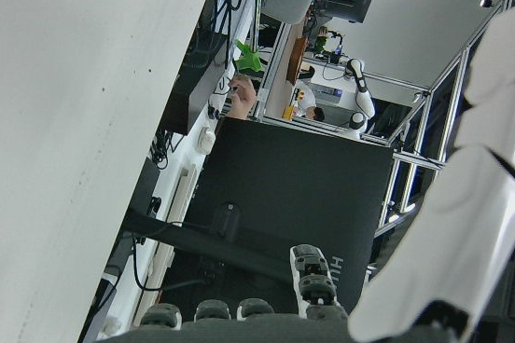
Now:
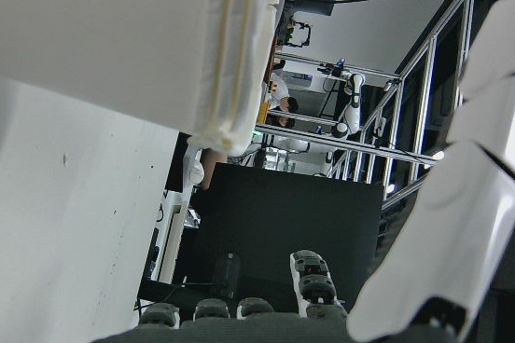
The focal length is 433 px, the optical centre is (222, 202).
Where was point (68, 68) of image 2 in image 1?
out of view
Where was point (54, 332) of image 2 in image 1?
[24, 179]
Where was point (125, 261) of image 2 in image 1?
[113, 161]
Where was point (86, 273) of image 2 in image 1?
[65, 139]
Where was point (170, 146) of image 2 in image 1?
[172, 66]
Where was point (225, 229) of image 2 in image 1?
[227, 181]
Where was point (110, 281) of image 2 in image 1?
[94, 171]
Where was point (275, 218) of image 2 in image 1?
[279, 173]
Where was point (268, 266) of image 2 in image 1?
[267, 218]
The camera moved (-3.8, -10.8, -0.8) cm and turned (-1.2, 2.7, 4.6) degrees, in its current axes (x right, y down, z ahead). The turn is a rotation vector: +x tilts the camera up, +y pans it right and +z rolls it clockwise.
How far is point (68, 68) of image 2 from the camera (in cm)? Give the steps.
Match in image 1: out of view, so can't triangulate
Depth ≈ 14.0 cm
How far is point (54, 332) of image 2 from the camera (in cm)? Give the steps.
Match in image 1: (24, 179)
Lens distortion: small
With the camera's turn undone = (24, 179) rotated by (1.2, -2.7, -4.6) degrees = (-3, 186)
Shift in y = 186 - 332 = -146 px
Pixels from centre = 186 - 202 = -16 px
Depth = (focal length · move down - pixels from centre · move ahead) / shift = (433 · (-10.8) - (-16) · (-0.8)) / (-146) = (-4676.4 - 12.8) / (-146) = -4689.2 / (-146) = 32.1 cm
